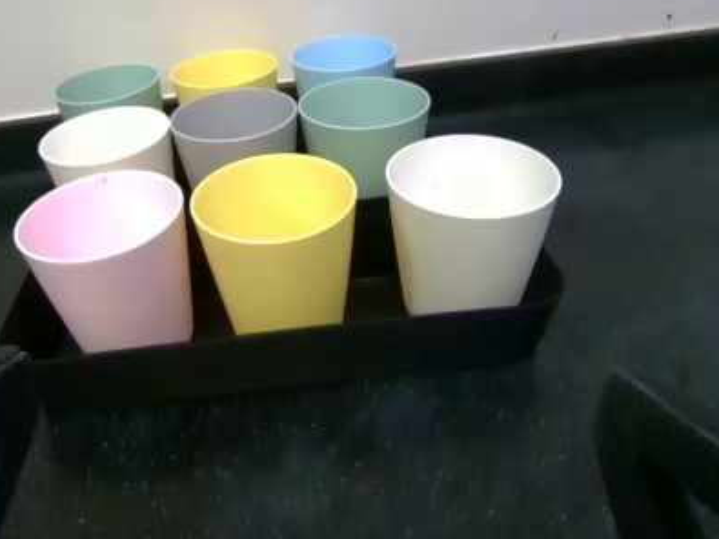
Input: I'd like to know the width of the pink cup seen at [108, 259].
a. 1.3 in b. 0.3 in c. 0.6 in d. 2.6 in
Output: d. 2.6 in
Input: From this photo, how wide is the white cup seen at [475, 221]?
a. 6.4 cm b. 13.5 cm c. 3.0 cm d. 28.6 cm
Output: a. 6.4 cm
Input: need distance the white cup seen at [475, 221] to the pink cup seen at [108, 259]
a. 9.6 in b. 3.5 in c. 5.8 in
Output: c. 5.8 in
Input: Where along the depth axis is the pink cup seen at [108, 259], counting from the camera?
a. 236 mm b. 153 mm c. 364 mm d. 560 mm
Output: a. 236 mm
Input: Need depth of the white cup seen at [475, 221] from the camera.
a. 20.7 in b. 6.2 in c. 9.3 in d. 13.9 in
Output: c. 9.3 in
